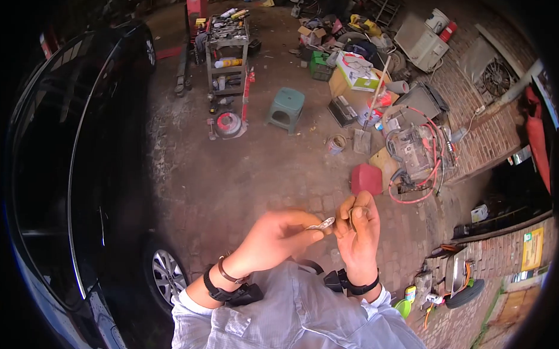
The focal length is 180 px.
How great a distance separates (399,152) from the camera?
1338mm

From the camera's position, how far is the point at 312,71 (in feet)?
7.193

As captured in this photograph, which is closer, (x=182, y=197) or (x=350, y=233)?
(x=350, y=233)

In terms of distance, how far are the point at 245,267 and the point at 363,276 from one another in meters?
0.212

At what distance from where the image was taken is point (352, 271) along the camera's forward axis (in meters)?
0.278

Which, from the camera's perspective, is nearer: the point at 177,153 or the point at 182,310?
the point at 182,310

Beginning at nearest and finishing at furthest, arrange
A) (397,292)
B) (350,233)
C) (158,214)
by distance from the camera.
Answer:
1. (350,233)
2. (158,214)
3. (397,292)

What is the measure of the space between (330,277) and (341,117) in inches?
75.38

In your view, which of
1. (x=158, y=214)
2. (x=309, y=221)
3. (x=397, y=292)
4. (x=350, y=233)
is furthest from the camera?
(x=397, y=292)

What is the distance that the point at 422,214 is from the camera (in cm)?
188.4

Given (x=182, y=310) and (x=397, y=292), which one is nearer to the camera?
(x=182, y=310)

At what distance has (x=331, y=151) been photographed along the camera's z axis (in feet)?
5.924

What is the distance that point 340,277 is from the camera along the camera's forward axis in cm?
31.3

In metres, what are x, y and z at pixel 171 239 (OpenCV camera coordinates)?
(-0.923, 0.551, 1.297)

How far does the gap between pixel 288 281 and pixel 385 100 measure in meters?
2.056

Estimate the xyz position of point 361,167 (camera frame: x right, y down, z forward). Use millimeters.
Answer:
(754, -69, 1585)

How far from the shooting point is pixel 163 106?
1.698 metres

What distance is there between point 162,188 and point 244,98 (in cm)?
107.3

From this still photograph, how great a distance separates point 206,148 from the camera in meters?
1.627

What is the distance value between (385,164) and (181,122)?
6.951 ft

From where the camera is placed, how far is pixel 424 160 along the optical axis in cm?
109.1

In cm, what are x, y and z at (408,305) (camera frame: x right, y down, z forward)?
(138.0, 142.6, 122.0)

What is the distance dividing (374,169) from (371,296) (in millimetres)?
1518
